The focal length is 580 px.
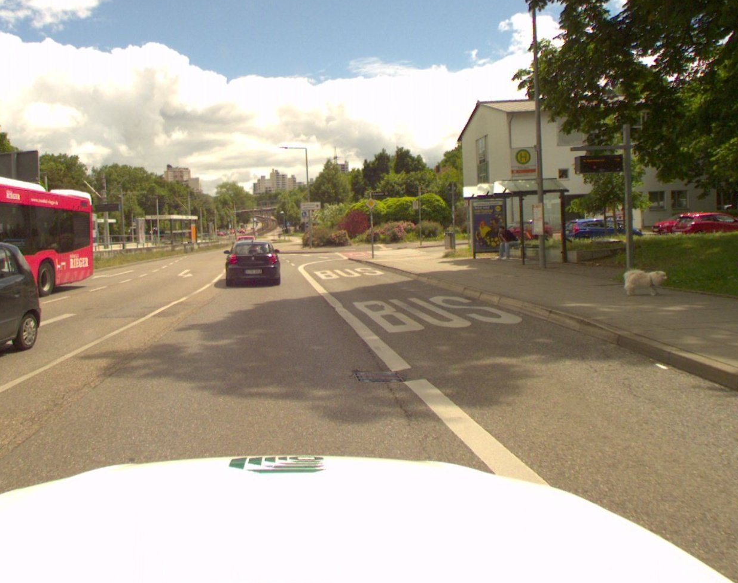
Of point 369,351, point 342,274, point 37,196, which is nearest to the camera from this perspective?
point 369,351

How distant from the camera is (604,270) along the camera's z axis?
15757mm

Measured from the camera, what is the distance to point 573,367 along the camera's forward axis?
22.1 ft

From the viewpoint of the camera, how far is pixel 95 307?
12.2m

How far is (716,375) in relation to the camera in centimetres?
600

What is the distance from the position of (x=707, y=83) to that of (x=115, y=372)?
21444 millimetres

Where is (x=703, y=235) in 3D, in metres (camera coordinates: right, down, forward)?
(10.06, -1.83, 19.98)

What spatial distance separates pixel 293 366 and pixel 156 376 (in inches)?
62.7

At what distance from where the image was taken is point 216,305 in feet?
41.2

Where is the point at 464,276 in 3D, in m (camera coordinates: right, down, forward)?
(2.31, -0.41, 15.60)

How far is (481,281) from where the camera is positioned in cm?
1421

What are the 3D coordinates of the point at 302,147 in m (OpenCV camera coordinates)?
(-5.50, -11.35, 45.33)

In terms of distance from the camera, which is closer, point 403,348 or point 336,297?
point 403,348

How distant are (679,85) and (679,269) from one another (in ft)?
34.1

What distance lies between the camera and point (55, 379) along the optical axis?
19.7ft

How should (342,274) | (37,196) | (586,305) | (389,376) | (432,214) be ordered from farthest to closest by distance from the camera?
(432,214) → (342,274) → (37,196) → (586,305) → (389,376)

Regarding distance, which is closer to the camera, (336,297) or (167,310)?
(167,310)

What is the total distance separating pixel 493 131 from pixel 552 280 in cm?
4723

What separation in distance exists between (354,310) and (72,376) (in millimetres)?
6461

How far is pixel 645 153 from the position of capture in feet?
68.4

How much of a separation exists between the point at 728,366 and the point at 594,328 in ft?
7.67

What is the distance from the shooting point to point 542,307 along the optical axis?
9957 millimetres
